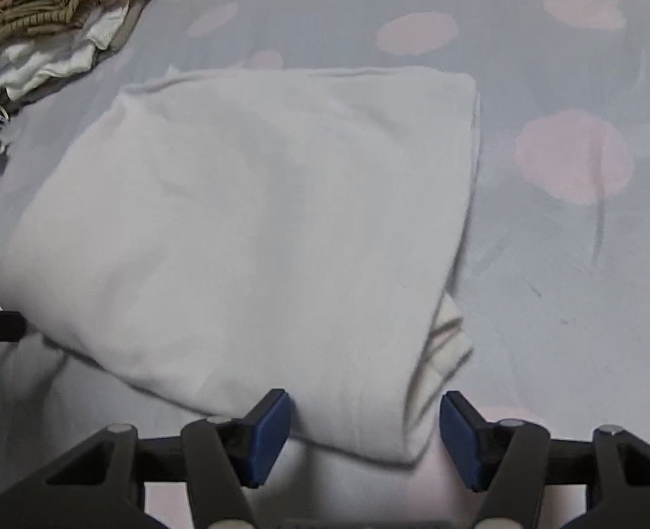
Checking: how far is the point at x=645, y=39 from my camera right now?
A: 4.7 in
B: 10.3 in
C: 22.4 in
D: 2.2 in
B
How far does the point at x=189, y=361 lie from the point of view of this shot?
A: 5.3 in
B: 3.6 in
C: 7.8 in
D: 2.4 in
C
What's the depth of the point at x=137, y=414 in this frame?
A: 9.0 in
B: 4.1 in
A
I want the one farther from the camera, the point at x=303, y=464 or the point at x=501, y=64.
A: the point at x=303, y=464
B: the point at x=501, y=64
B
Figure out whether the point at x=520, y=182 or the point at x=123, y=71 is nearer the camera.
A: the point at x=520, y=182
B: the point at x=123, y=71
A
Distance from the point at x=189, y=361 to the point at x=501, y=64?
A: 17.8 in
B: 6.6 in
C: 29.2 in
D: 10.9 in
D
